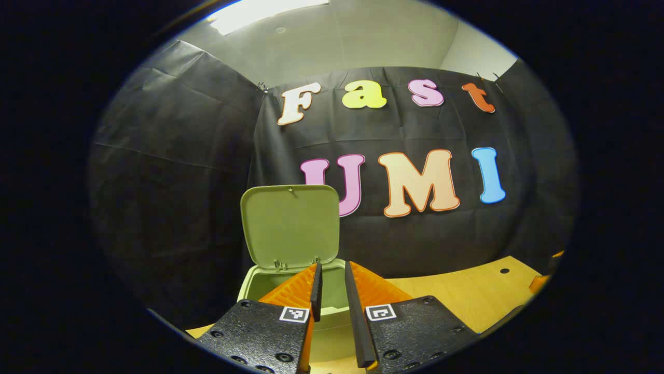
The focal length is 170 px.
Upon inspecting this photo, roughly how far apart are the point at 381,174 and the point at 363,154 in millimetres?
125

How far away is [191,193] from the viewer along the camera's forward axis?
467mm

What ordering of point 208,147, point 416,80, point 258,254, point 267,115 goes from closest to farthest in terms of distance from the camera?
1. point 258,254
2. point 208,147
3. point 416,80
4. point 267,115

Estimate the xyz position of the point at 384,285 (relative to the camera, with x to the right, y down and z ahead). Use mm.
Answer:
(34, 71, 86)

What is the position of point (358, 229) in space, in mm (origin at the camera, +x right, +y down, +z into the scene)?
(112, 199, 673)

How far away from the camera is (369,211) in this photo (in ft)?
2.18

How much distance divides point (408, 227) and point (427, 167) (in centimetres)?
29.2

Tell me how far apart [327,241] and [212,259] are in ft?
1.98

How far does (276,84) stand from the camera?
0.94m

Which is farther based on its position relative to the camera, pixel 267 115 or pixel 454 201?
pixel 267 115

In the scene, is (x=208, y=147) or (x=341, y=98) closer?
(x=208, y=147)

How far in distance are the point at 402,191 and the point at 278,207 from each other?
1.653 feet

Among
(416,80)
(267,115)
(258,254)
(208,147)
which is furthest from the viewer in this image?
(267,115)

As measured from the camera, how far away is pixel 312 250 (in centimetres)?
33.7

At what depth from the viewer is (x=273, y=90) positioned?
0.92 meters

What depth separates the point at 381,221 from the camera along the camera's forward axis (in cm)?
64.6

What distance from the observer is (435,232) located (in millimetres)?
569

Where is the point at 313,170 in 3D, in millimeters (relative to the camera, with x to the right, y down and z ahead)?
(-88, -95, 759)

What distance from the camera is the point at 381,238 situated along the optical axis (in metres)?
0.64

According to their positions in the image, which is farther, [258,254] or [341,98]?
[341,98]

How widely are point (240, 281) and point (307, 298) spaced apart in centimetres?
92.9

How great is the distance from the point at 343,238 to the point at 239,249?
0.57 m

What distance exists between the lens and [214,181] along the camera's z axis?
0.60m
